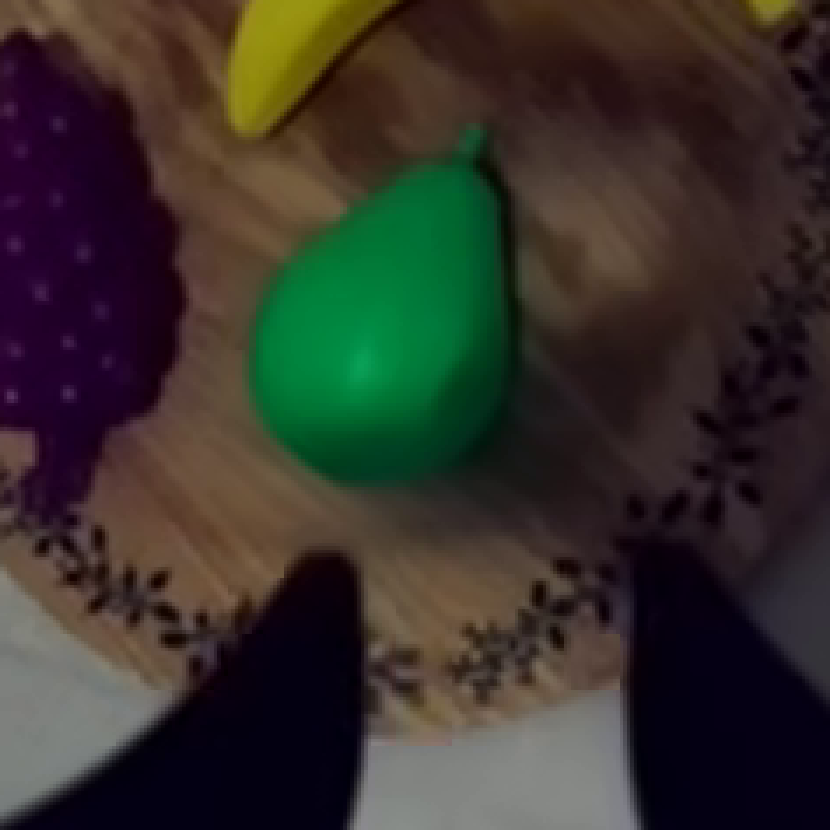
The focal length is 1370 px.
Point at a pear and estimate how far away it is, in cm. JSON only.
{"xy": [379, 355], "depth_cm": 29.5}
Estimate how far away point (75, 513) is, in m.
0.37
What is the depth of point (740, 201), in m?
0.32
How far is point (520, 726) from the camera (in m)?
0.34
